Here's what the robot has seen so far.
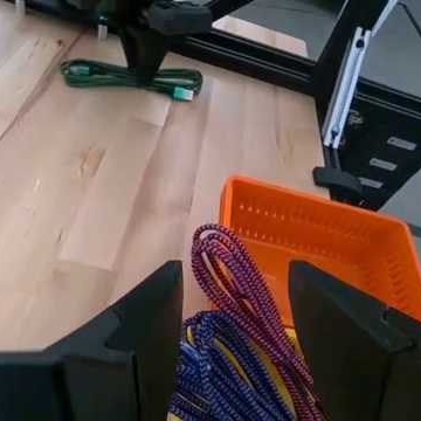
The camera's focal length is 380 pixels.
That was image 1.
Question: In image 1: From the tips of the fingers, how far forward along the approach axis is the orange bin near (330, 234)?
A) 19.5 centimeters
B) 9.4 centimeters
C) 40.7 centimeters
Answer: A

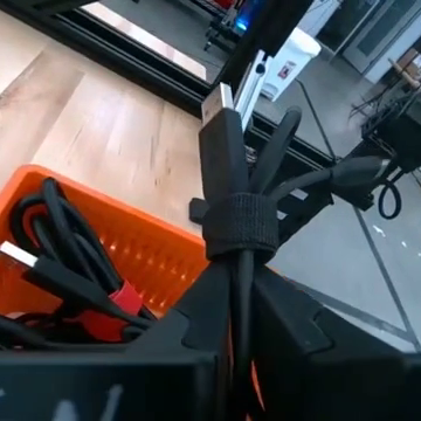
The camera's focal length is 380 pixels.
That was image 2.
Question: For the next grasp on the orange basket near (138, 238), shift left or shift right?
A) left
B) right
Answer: A

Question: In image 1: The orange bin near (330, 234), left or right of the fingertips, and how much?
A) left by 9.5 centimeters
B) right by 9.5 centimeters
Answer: B

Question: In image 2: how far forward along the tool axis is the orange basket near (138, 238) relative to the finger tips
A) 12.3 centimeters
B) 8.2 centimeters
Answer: B

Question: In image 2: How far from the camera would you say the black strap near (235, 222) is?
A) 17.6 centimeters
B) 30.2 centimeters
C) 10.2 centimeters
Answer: C

